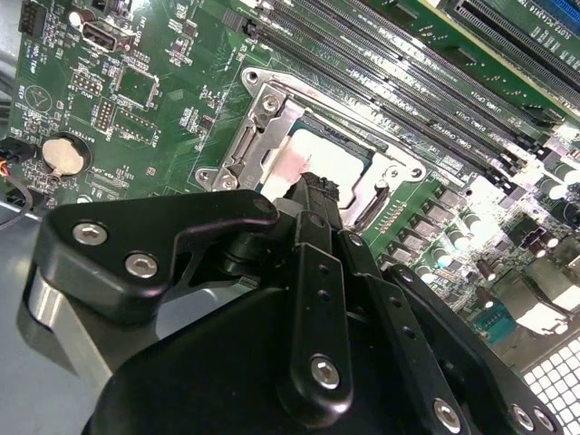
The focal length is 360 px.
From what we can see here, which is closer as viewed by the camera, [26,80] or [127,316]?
[127,316]

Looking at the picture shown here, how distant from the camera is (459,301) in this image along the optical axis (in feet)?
0.749

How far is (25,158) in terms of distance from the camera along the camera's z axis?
177mm

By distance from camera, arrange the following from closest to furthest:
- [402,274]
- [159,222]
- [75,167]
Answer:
[159,222]
[402,274]
[75,167]

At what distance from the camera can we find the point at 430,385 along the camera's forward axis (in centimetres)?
7.0

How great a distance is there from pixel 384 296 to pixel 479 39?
124mm

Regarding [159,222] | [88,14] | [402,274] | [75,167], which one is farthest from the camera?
[75,167]

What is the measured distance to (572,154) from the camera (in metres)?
0.177

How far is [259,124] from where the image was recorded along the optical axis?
0.170 metres

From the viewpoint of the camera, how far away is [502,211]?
0.195 m

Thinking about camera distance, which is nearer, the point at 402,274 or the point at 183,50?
the point at 402,274

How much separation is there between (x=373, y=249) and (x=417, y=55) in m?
0.105

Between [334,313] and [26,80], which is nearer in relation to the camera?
[334,313]

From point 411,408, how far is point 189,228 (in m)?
0.059

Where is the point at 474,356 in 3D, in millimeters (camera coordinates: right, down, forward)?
(48, 37, 93)

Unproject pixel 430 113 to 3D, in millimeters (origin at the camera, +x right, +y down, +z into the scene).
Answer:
(66, -48, 167)

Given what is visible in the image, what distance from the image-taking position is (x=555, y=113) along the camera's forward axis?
0.142 metres

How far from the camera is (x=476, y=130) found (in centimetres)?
17.0

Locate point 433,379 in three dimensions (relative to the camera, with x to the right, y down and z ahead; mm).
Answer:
(30, 33, 73)

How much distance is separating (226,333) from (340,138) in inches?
4.88

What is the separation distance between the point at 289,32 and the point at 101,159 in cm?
11.3

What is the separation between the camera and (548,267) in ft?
0.657

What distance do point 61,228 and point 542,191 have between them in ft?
0.693
